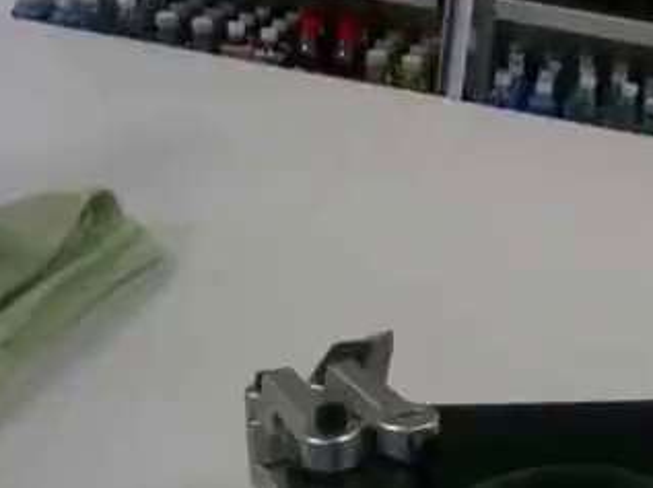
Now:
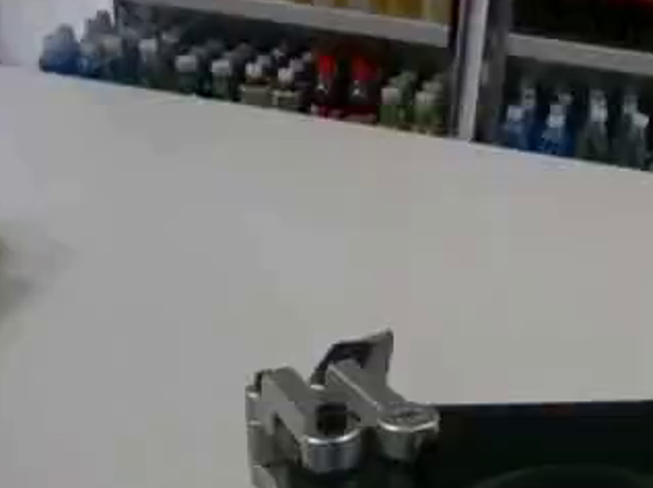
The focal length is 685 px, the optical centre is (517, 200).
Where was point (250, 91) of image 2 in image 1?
[231, 50]
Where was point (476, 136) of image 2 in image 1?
[463, 102]
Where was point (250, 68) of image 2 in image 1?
[232, 27]
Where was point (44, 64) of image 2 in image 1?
[15, 14]
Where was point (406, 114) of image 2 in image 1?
[393, 77]
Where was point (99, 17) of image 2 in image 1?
out of view
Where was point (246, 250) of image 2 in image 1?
[218, 206]
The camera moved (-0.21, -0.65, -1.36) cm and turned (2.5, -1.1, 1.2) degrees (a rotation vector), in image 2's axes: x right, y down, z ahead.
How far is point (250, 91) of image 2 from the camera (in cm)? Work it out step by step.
Same point in image 1: (231, 50)
Lens distortion: small
With the camera's turn undone = (231, 50) rotated by (-2.5, 1.1, -1.2) degrees = (246, 88)
Parallax in x = 246 - 250 = -4 px, too small to triangulate
Depth by eye ≈ 137.8 cm
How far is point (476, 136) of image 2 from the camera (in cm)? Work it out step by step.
Same point in image 1: (463, 102)
Lens distortion: small
With the camera's turn undone = (463, 102) rotated by (-2.5, 1.1, -1.2) degrees = (475, 133)
Parallax in y = 133 - 136 = -3 px, too small to triangulate
Depth by eye ≈ 132.9 cm
